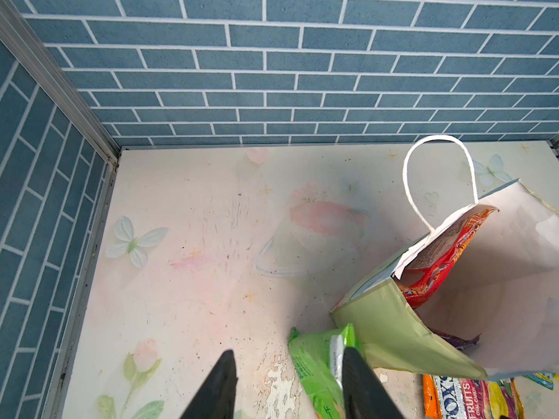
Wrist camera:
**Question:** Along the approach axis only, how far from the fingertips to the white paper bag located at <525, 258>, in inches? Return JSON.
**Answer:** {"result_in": 8.2}

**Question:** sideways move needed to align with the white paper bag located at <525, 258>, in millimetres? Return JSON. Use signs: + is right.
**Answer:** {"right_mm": 309}

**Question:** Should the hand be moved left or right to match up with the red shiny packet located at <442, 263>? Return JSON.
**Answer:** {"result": "right"}

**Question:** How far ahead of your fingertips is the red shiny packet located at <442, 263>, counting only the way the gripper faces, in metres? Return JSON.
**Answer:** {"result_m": 0.192}

